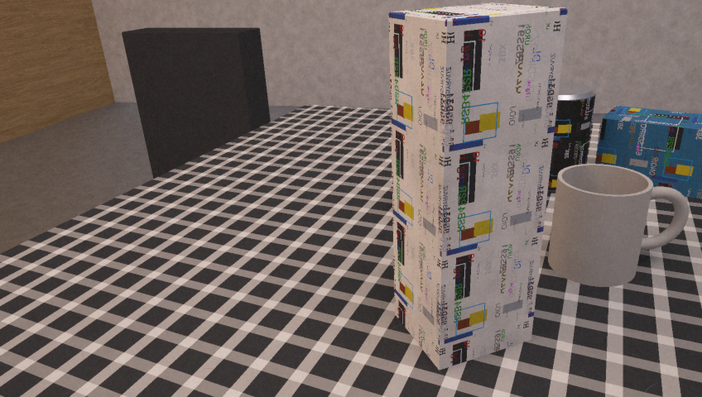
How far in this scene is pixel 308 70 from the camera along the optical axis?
3952mm

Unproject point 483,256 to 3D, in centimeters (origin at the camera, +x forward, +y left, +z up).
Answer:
(31.8, -8.0, -3.5)

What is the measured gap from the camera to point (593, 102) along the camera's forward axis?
55.3cm

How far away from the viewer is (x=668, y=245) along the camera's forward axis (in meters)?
0.470

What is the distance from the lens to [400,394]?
324 mm

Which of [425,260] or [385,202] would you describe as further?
[385,202]

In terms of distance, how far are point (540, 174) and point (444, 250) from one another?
0.073m

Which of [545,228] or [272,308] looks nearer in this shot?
[272,308]

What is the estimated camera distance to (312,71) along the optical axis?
3946 mm

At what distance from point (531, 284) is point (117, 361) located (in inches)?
11.25

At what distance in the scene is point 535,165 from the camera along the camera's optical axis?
1.005 feet

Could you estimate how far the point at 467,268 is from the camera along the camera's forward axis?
316mm

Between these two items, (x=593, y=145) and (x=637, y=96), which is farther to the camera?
(x=637, y=96)

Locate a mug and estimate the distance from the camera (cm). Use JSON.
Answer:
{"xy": [606, 222], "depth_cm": 39.5}

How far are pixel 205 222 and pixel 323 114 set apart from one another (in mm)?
438

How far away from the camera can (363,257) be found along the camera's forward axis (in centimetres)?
47.7

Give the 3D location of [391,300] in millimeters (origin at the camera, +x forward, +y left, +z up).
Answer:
(414, -32, -81)

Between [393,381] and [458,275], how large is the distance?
81 mm
